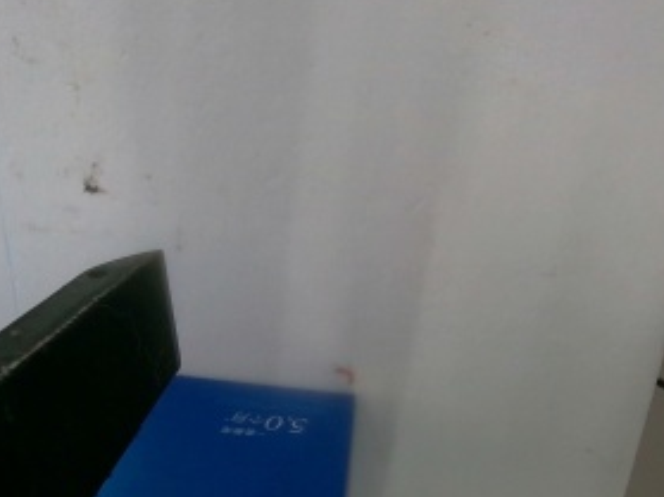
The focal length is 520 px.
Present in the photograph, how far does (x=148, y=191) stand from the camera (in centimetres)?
22.4

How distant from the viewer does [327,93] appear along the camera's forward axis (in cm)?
20.4

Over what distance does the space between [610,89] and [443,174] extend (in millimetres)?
72

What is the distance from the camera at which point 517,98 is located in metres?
0.20

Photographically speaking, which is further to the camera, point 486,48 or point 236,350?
point 236,350

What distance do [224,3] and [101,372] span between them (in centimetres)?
16.3

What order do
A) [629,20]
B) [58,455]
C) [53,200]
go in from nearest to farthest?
1. [58,455]
2. [629,20]
3. [53,200]

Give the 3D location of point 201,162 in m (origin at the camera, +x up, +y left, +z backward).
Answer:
(0.035, 0.053, -0.218)

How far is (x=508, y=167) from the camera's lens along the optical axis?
0.674 feet

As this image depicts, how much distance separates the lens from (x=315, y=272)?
22.7cm

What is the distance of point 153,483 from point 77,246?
0.11m

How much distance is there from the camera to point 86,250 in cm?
23.4

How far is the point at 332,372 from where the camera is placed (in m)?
0.24

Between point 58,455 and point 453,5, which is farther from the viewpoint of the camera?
point 453,5

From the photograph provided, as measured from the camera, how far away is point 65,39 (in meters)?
0.21

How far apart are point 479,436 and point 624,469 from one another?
77 millimetres

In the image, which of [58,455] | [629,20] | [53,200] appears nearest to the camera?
[58,455]

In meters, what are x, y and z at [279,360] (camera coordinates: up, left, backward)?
(-0.052, 0.024, -0.242)

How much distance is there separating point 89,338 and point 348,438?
0.516 feet

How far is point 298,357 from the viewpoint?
24.1 centimetres

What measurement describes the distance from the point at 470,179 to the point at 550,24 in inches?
2.56

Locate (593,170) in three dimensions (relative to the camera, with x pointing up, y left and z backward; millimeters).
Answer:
(32, -107, -202)
